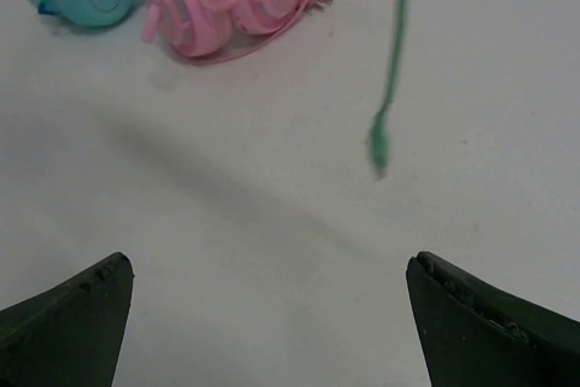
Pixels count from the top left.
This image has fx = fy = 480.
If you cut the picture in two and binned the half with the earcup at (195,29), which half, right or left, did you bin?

left

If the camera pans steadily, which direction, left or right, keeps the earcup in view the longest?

left

